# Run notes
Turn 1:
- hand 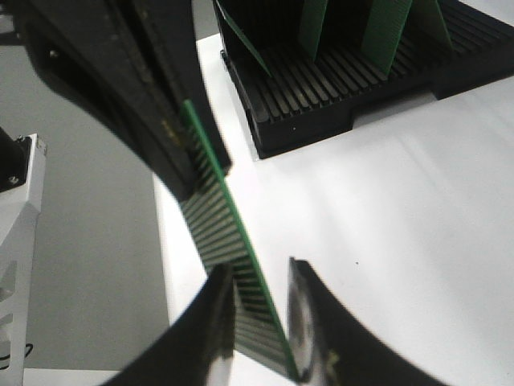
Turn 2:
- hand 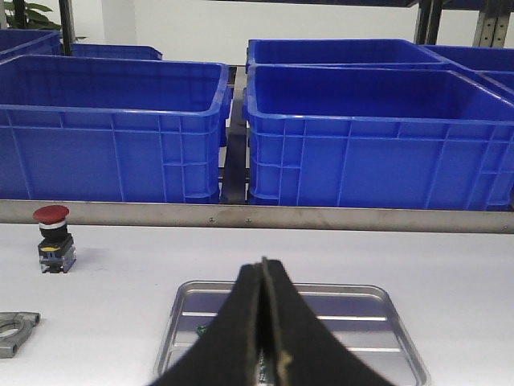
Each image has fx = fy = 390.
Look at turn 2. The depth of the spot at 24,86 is 0.80 m.
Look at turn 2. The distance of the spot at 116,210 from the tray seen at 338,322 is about 0.37 m.
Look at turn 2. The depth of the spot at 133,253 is 0.53 m.
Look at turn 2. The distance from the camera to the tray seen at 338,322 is 0.41 m.
